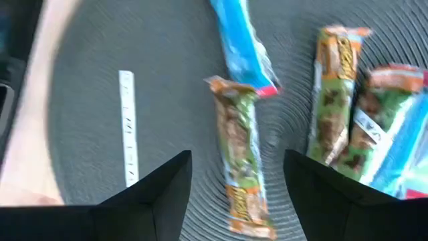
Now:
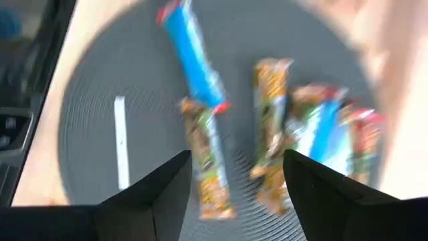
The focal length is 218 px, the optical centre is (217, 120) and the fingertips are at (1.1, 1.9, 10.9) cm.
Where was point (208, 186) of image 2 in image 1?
[245, 196]
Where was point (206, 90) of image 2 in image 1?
[248, 67]
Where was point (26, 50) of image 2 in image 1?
out of view
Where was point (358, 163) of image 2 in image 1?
out of view
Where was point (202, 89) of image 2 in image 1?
[243, 65]
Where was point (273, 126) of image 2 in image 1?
[339, 120]
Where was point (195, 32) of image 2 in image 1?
out of view
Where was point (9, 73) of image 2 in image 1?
out of view
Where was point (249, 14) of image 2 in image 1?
out of view
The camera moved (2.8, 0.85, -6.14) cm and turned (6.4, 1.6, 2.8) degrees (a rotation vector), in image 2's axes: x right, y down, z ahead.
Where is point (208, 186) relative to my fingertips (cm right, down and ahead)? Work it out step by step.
In image 1: (245, 196)
Lens distortion: small
With the camera's turn undone = (245, 196) rotated by (-6.4, -1.6, -2.8) degrees = (244, 223)
Shift in y = 223 - 186 = 37 px
Pixels from centre = 223 - 120 = 103 px
Depth = (focal length * move down - pixels from centre * move ahead) / shift = (218 * 0.85 - 103 * (-6.14)) / 37 = (185.3 - (-632.42)) / 37 = 817.72 / 37 = 22.1 cm
Right of the camera = (x - centre x) * depth / focal length = (208 - 217) * 22.1 / 218 = -0.9 cm
Down from the camera = (y - centre y) * depth / focal length = (186 - 120) * 22.1 / 218 = 6.7 cm
From the fingertips = (right, down, depth) - fingertips = (-0.9, 6.7, 22.1) - (1.1, 1.9, 10.9) = (-2.0, 4.8, 11.2) cm
Would closing now pinch that exact spot? no
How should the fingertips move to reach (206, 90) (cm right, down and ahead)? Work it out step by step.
In image 1: (248, 67)
Lens distortion: small
With the camera's turn undone = (248, 67) rotated by (-6.4, -1.6, -2.8) degrees = (239, 91)
Shift in x = 239 - 206 = 33 px
Pixels from centre = 239 - 217 = 22 px
Depth = (focal length * move right - pixels from centre * move ahead) / shift = (218 * 2.8 - 22 * (-6.14)) / 33 = (610.4 - (-135.08)) / 33 = 745.48 / 33 = 22.6 cm
Right of the camera = (x - centre x) * depth / focal length = (206 - 217) * 22.6 / 218 = -1.1 cm
Down from the camera = (y - centre y) * depth / focal length = (90 - 120) * 22.6 / 218 = -3.1 cm
From the fingertips = (right, down, depth) - fingertips = (-1.1, -3.1, 22.6) - (1.1, 1.9, 10.9) = (-2.2, -5.0, 11.7) cm
Would closing now pinch that exact spot? no
